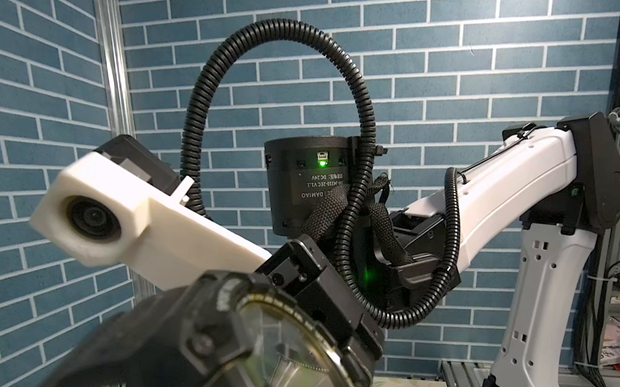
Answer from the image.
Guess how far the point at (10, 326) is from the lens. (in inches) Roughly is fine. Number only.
22
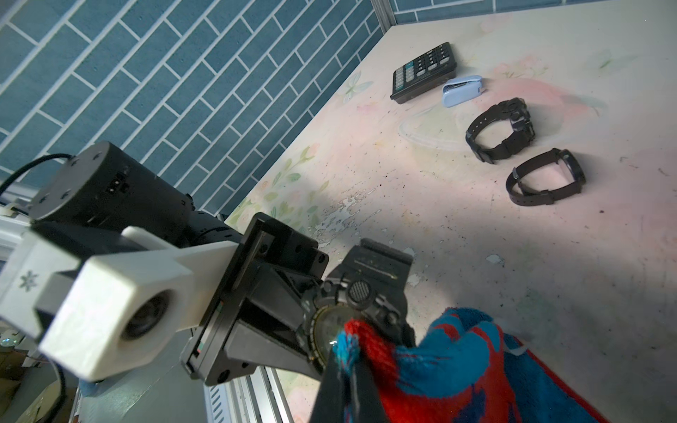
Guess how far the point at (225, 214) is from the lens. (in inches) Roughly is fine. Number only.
28
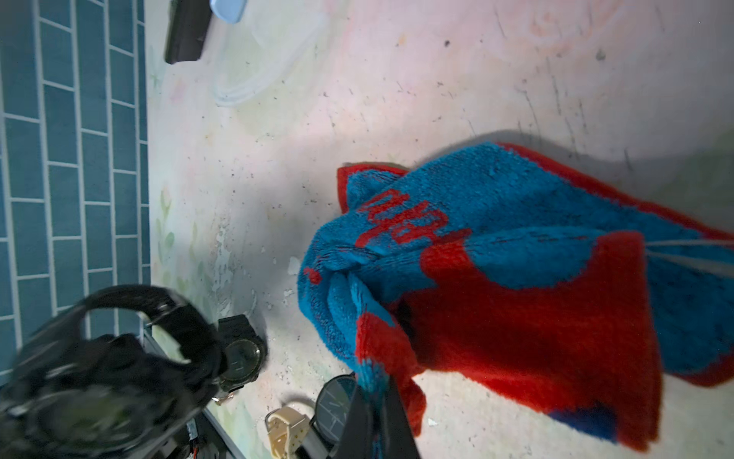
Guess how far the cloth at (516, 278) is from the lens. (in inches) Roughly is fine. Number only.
4
